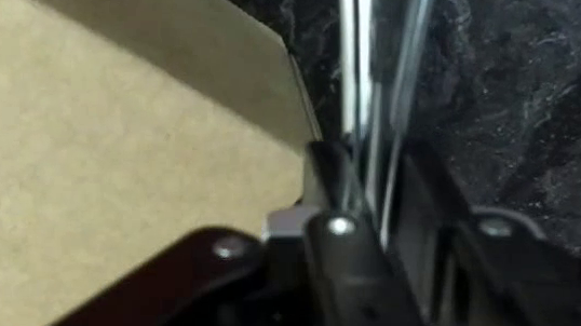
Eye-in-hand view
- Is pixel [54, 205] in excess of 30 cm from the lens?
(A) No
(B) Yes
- A
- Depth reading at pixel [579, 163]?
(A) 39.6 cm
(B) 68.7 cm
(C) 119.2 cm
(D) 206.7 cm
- A
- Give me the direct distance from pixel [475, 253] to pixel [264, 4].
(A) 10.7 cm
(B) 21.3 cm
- B
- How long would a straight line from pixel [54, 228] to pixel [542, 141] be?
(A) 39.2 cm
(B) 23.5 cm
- B
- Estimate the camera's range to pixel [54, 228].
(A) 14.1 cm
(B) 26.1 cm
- B
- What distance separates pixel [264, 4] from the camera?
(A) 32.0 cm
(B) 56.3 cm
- A
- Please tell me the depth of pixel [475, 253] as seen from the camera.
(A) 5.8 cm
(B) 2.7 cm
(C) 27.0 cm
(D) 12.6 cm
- D
